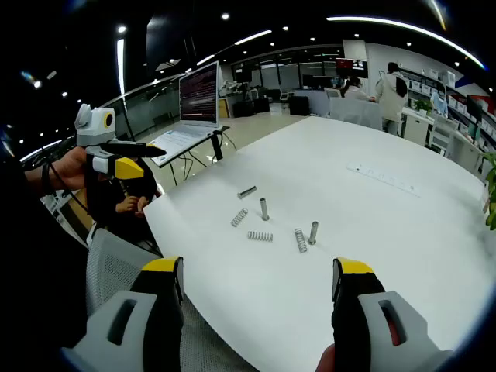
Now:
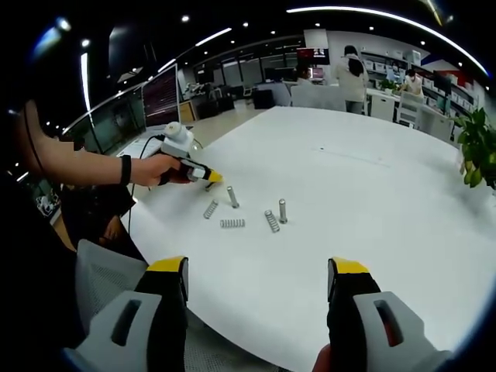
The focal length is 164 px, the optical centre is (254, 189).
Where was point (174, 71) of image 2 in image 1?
[215, 68]
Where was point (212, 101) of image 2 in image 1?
[248, 101]
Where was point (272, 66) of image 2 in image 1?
[310, 73]
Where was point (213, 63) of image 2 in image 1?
[252, 63]
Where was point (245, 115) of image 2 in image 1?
[280, 120]
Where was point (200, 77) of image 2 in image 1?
[237, 76]
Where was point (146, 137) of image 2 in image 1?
[179, 131]
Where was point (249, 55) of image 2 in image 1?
[287, 59]
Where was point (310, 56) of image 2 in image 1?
[349, 67]
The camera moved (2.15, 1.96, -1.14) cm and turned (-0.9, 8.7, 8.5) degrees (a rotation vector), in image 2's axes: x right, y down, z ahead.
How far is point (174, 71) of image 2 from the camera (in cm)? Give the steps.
Same point in image 1: (215, 68)
Lens distortion: too large to triangulate
Depth ≈ 40.1 cm
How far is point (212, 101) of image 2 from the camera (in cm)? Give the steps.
Same point in image 1: (248, 101)
Lens distortion: too large to triangulate
Depth ≈ 433.4 cm
